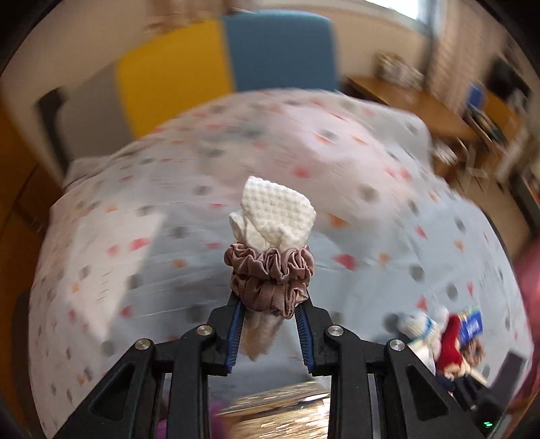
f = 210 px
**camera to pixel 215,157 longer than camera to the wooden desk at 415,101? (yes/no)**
No.

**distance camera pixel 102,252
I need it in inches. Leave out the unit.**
13

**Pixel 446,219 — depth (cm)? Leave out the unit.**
33

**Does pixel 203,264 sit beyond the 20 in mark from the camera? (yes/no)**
No.

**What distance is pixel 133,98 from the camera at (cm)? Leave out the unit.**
47

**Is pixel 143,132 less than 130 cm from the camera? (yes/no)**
Yes.

